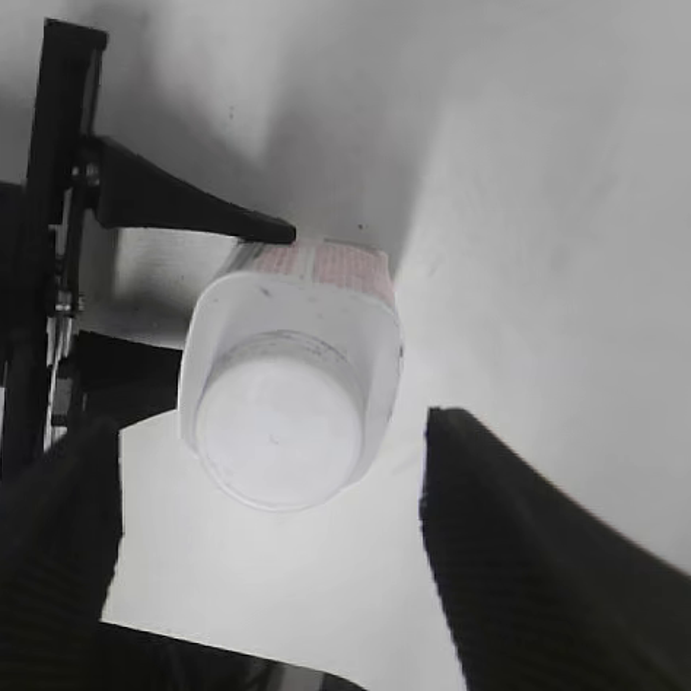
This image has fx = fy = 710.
[request] Looking at the cap at [280, 417], how wide is it?
[reply] 38 mm
[request] How far is the cap at [280, 417] from where the picture was taken?
[reply] 161 mm
